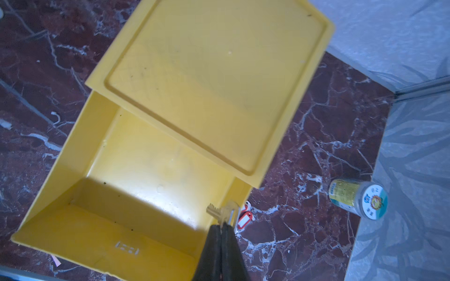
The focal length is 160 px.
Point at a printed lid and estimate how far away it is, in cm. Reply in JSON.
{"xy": [375, 202], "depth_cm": 37.0}
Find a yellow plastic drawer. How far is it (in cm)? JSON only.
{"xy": [136, 190], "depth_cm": 21.4}
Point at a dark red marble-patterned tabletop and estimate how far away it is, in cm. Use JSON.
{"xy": [316, 150], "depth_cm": 44.2}
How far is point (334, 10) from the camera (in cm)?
39.1
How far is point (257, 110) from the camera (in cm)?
17.0
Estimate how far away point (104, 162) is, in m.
0.208
